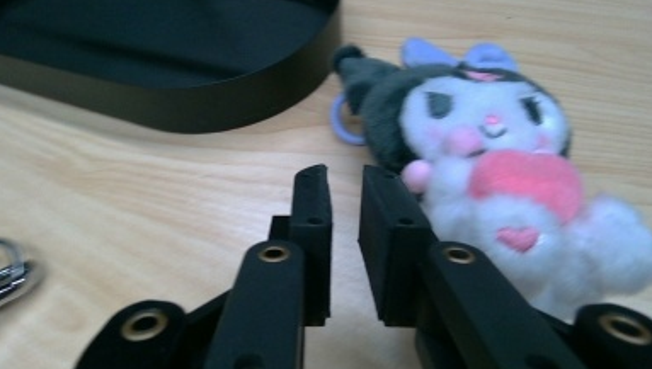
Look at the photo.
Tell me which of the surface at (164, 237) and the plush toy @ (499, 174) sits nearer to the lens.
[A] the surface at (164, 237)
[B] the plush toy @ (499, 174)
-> B
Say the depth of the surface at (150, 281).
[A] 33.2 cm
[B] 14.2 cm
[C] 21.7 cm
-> B
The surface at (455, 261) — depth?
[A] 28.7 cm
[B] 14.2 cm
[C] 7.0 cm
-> C
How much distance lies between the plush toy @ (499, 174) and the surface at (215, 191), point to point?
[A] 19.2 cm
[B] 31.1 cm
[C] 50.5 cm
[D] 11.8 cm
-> D
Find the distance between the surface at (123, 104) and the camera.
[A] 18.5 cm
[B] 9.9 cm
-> A
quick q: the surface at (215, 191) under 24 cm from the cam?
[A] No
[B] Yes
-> B
